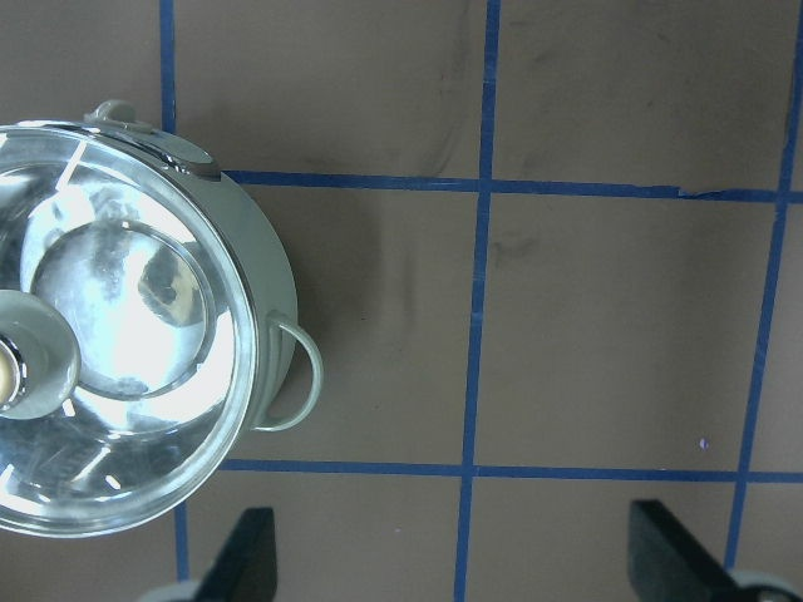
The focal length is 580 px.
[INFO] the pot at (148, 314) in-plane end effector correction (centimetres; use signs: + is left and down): [19, -3]
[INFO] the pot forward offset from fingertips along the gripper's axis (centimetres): 25
